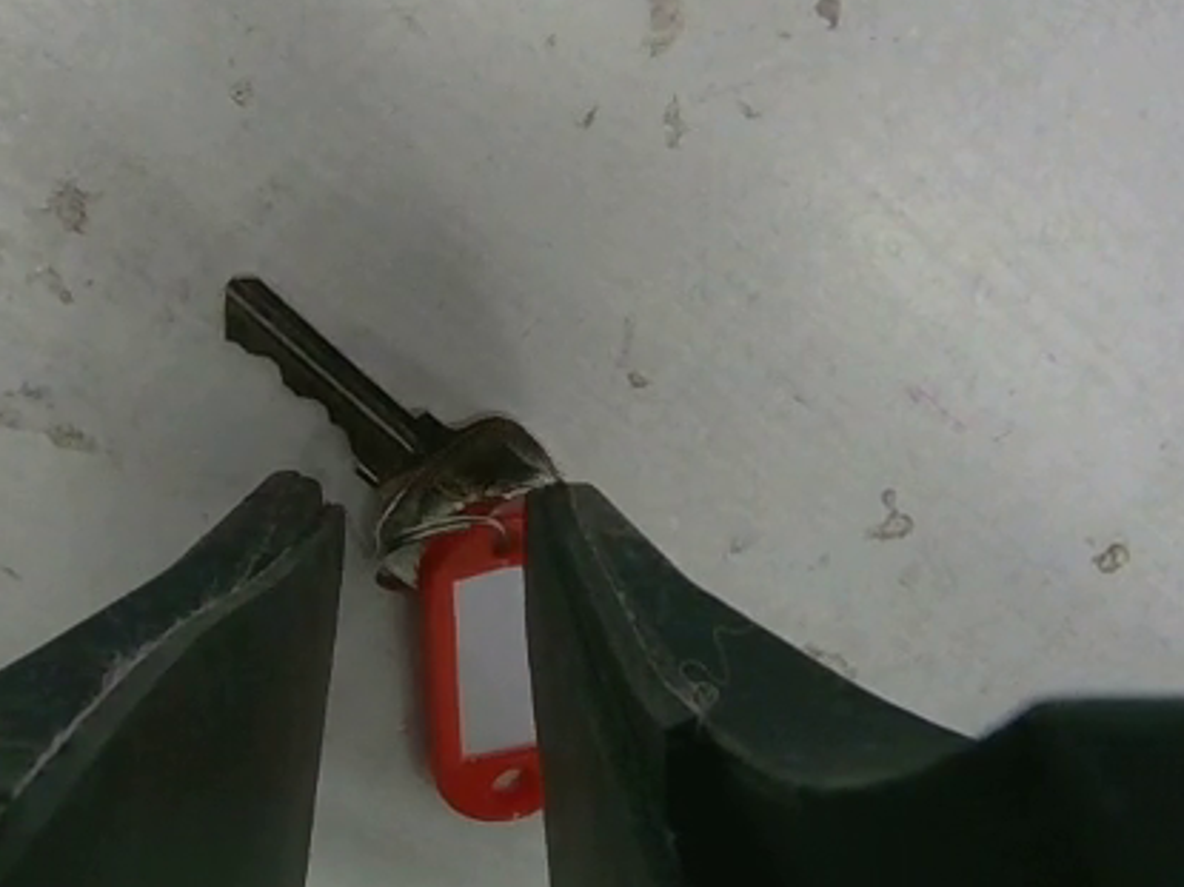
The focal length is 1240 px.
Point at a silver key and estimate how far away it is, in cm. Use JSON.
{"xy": [323, 380], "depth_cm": 15.0}
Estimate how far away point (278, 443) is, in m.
0.153
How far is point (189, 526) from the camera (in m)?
0.154
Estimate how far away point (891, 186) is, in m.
0.155
